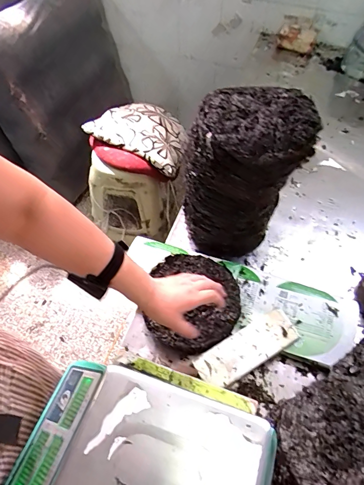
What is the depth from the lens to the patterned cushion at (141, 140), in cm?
130.0
